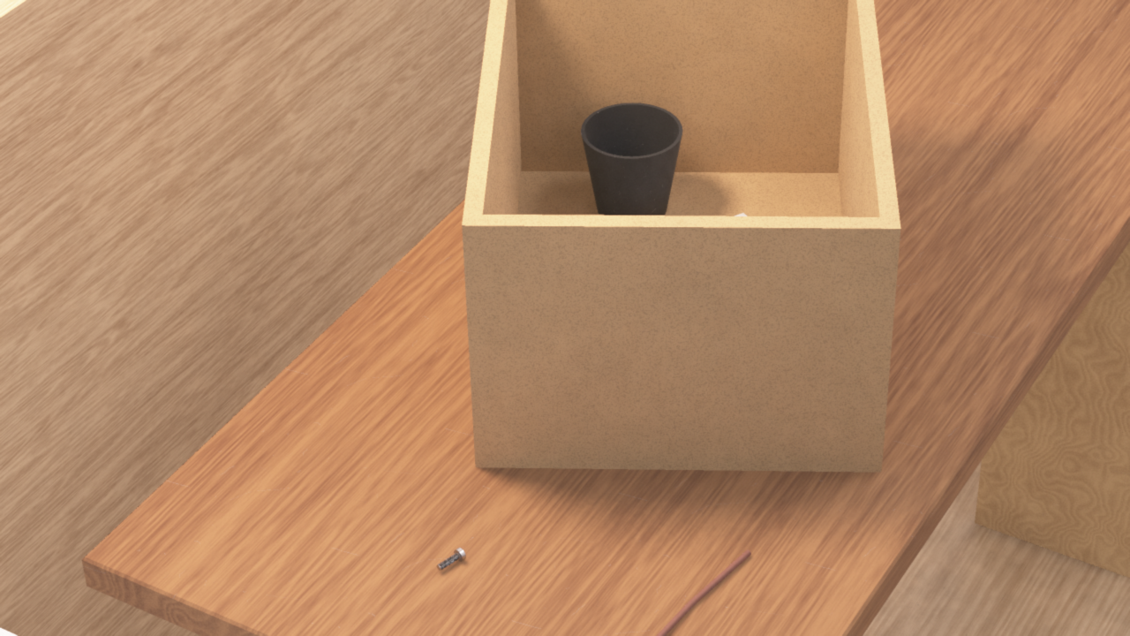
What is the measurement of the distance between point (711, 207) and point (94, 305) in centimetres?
52.2

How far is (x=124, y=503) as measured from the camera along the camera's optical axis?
214.0 centimetres

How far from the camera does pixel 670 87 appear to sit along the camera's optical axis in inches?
80.79

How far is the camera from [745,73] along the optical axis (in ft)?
6.695

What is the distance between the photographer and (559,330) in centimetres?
172.5

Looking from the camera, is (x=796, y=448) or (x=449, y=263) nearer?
(x=796, y=448)

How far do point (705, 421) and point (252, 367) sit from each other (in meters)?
0.629

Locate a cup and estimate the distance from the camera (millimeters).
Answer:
(631, 157), 1982 millimeters

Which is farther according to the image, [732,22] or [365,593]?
[732,22]

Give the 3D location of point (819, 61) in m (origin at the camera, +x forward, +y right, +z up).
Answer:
(2.030, 0.212, 0.214)

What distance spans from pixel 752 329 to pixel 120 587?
0.485 meters

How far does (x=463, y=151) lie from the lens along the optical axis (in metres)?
2.496

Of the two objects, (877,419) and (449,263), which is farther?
(449,263)

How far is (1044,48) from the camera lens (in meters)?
2.260

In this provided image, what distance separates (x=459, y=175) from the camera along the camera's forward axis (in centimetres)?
250.5

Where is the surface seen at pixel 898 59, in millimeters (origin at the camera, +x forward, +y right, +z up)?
(2249, 308, 239)

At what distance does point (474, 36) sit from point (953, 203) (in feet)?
1.959

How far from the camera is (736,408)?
1.762 metres
